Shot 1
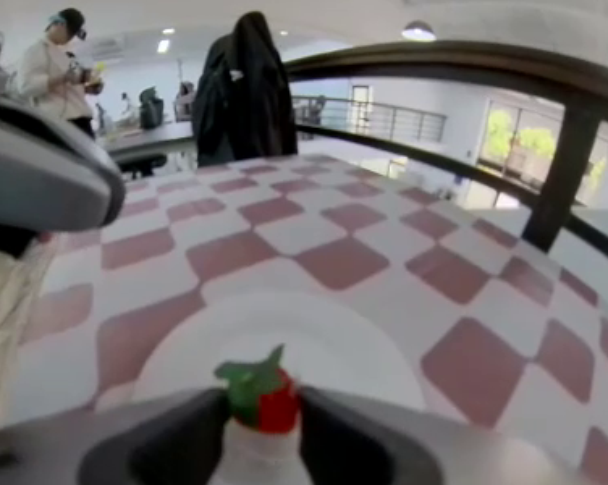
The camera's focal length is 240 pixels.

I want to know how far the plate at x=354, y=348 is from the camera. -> 14.1 centimeters.
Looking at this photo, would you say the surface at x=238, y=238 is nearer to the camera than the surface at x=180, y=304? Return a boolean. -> False
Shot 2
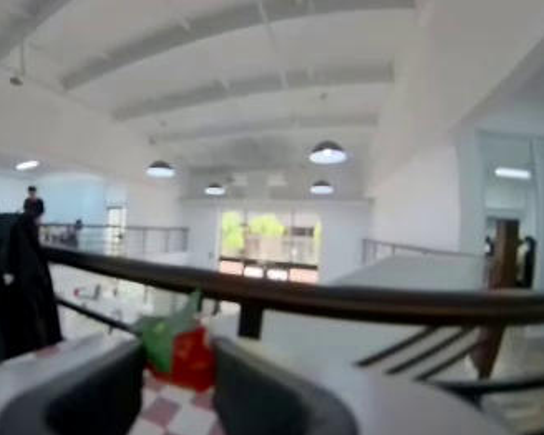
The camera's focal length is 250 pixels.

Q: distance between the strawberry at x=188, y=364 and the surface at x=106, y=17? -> 375.2 centimeters.
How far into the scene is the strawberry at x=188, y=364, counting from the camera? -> 8.6 centimeters.
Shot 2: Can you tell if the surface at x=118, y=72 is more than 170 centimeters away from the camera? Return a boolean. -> True
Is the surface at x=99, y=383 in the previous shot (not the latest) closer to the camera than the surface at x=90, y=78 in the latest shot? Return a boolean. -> True
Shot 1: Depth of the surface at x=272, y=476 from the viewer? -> 8.5 centimeters.
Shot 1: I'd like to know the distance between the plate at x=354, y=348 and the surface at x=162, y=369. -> 11.4 centimeters.
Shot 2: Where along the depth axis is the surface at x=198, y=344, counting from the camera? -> 9.1 centimeters.
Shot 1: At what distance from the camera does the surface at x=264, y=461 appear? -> 8.4 centimeters.
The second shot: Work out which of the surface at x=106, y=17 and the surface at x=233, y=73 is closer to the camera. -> The surface at x=106, y=17.
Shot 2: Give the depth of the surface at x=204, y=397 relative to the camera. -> 48.3 centimeters.
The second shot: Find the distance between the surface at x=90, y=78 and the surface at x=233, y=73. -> 236.9 centimeters.
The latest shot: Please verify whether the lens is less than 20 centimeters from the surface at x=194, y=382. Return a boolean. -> True
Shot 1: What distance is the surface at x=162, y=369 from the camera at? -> 10.6 centimeters.
